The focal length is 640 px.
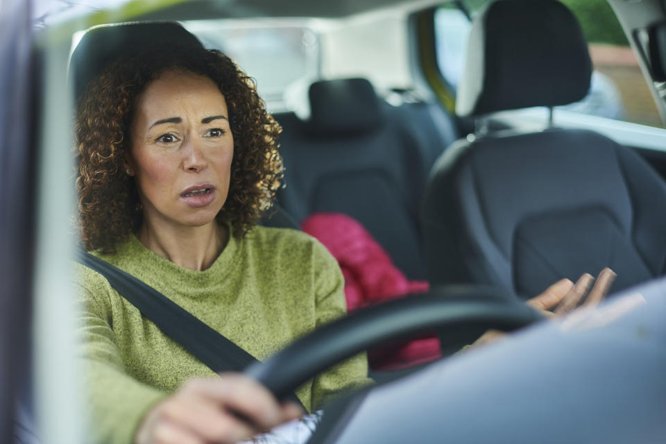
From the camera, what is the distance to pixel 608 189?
1595mm

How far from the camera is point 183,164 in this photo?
3.14 feet

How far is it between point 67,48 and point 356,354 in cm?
50

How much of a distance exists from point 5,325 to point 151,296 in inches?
11.9

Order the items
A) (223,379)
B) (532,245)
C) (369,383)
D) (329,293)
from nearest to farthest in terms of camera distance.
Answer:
1. (223,379)
2. (369,383)
3. (329,293)
4. (532,245)

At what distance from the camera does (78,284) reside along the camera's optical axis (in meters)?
0.84

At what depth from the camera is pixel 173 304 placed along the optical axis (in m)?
1.01

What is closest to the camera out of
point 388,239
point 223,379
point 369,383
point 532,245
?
point 223,379

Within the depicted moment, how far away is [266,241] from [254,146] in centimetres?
18

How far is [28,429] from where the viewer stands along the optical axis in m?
0.73

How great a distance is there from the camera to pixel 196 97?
971 mm

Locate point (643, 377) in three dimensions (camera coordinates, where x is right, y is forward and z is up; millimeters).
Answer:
(386, 802, -193)

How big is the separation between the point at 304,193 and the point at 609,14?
106cm

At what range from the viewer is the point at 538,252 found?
147 cm

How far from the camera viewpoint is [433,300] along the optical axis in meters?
0.63

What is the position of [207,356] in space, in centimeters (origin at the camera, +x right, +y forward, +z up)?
(-19, 95, -20)

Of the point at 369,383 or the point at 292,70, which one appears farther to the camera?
the point at 292,70

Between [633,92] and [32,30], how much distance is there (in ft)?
5.16

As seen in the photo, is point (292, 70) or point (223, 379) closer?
point (223, 379)

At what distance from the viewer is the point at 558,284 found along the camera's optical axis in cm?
113

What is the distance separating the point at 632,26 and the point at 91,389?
59.9 inches

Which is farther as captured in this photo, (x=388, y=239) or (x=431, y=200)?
(x=388, y=239)

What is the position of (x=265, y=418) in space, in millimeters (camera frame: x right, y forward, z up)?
(-61, 581, -177)
